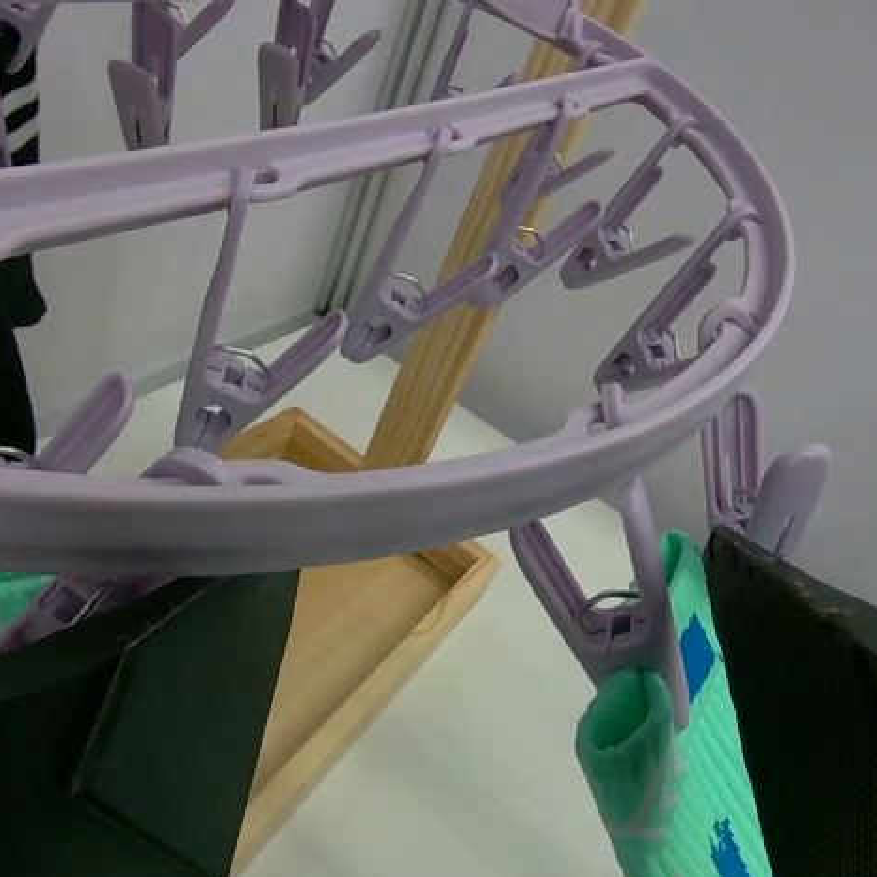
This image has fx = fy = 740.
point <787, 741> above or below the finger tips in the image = below
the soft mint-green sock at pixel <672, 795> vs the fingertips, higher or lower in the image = lower
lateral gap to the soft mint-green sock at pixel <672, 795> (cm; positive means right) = 3.8
